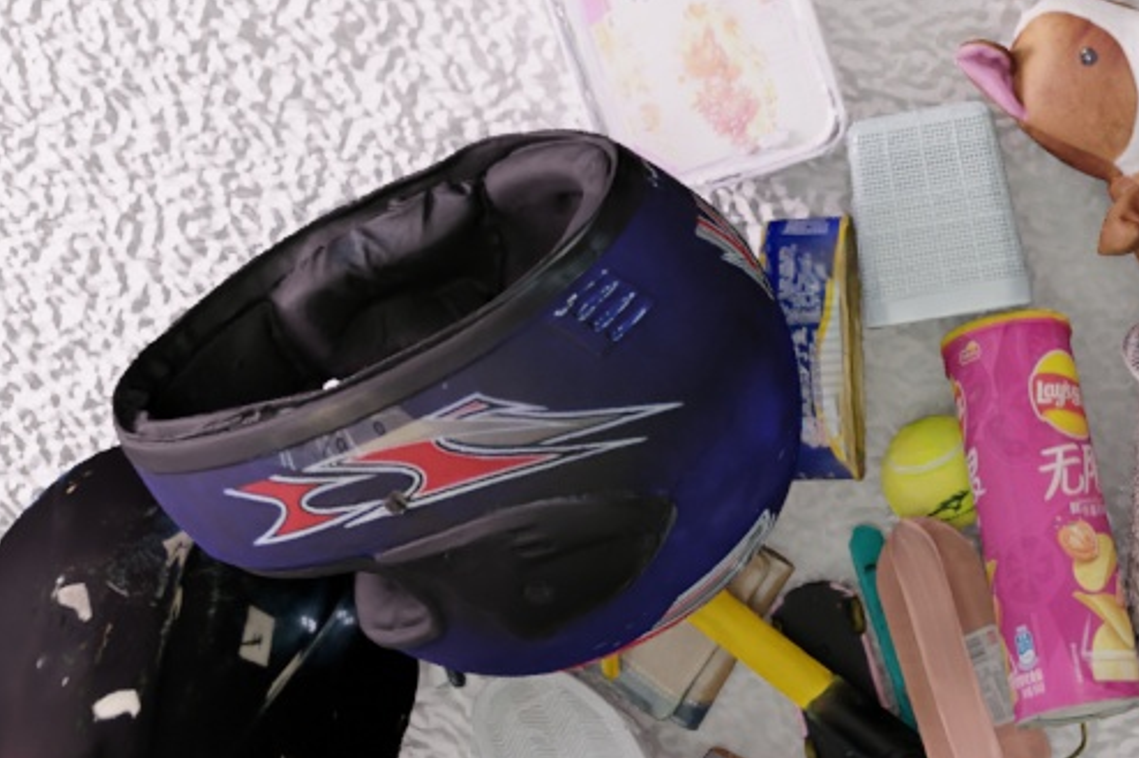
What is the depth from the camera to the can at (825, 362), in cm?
116.6
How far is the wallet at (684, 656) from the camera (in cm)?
121.1
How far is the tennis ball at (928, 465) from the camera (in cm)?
117.1
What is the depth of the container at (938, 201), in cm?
114.5
